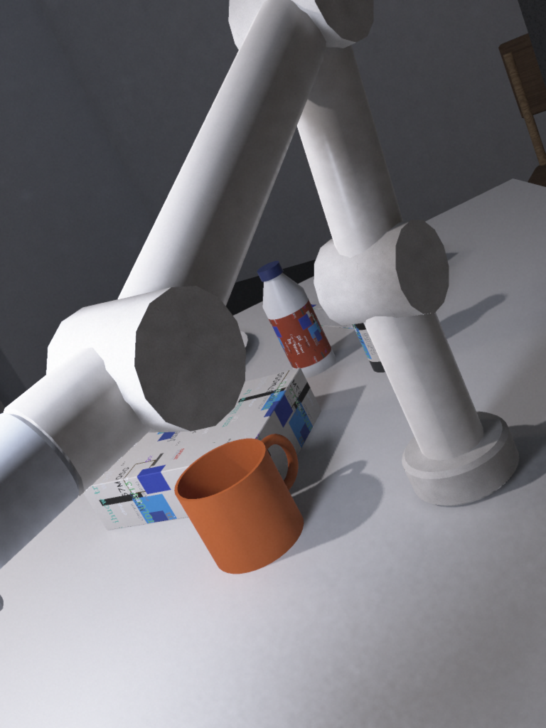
distance from camera to the bottle at (295,322) = 98.8 cm
the mug at (244,509) z-depth = 67.5 cm
depth to the spot at pixel (129,640) = 68.7 cm
camera-to-spot at pixel (124,488) distance = 84.5 cm
